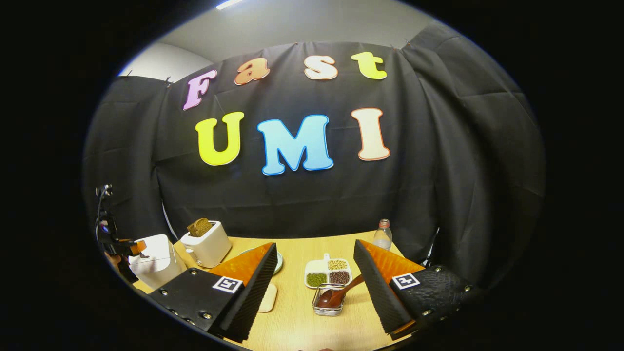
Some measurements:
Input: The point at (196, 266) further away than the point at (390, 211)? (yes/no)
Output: no
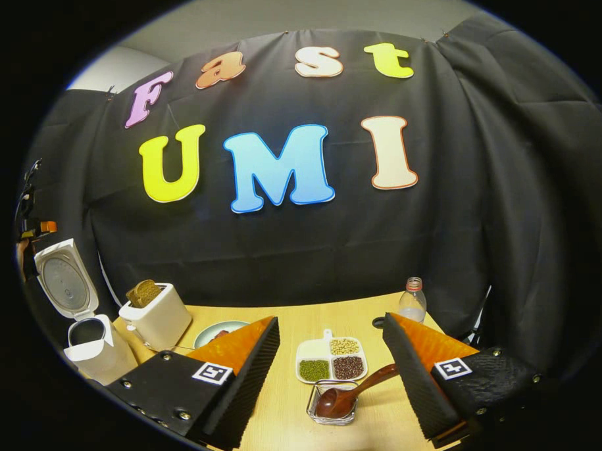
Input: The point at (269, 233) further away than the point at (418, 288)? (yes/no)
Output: yes
